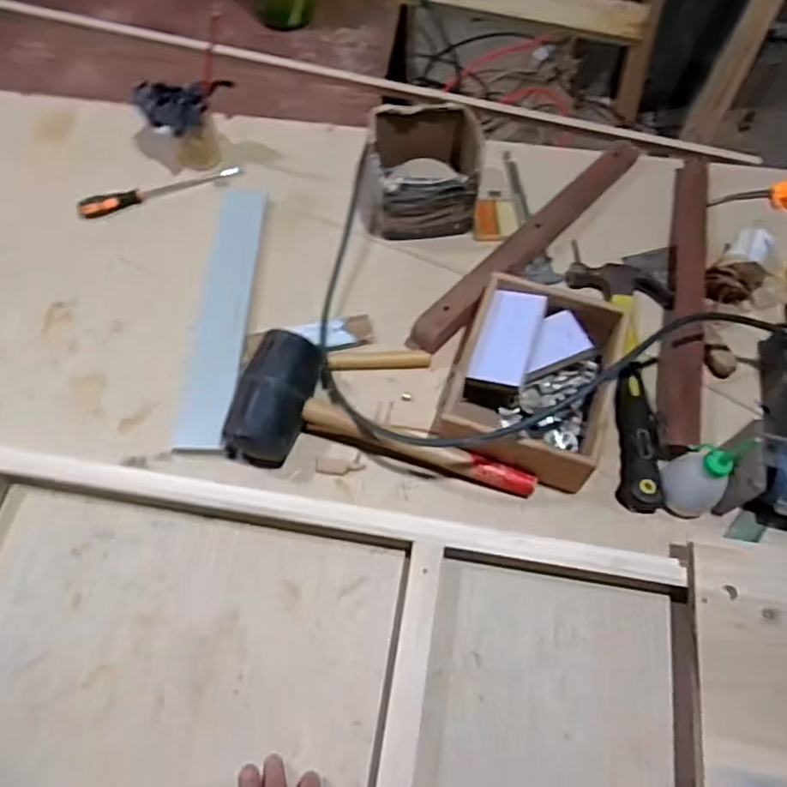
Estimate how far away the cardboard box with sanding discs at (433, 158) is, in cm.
90.1
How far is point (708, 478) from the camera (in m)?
0.68
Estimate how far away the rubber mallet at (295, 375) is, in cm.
74.5
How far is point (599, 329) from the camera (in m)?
0.72
